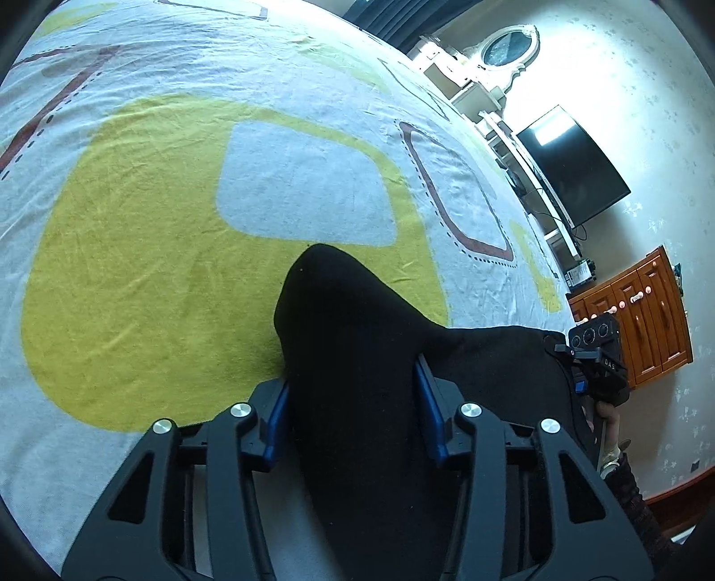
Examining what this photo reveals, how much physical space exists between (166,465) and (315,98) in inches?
11.84

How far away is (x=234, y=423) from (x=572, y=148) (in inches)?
85.22

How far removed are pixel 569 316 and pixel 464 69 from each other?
2.332 m

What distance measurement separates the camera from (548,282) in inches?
20.45

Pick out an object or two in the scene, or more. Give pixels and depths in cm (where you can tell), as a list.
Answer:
- oval mirror (508, 45)
- dark television (577, 169): 124.0 cm
- wooden cabinet (638, 322)
- bedsheet (134, 268): 8.2 cm

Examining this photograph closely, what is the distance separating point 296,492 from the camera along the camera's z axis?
8.6 centimetres

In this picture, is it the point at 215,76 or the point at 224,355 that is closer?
the point at 224,355

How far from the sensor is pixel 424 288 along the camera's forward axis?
192mm

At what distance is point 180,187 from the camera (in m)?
0.108

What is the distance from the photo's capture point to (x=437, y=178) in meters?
0.317

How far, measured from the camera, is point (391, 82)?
0.475 metres

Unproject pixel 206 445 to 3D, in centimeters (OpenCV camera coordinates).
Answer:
(-4.3, 4.4, 6.1)

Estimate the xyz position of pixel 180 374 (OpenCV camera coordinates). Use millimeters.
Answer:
(-63, 30, 81)

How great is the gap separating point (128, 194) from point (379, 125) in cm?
28.0

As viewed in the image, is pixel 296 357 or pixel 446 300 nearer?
pixel 296 357

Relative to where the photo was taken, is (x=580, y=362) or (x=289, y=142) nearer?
(x=289, y=142)

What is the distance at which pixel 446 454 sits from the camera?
0.064m

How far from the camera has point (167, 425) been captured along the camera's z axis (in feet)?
0.199
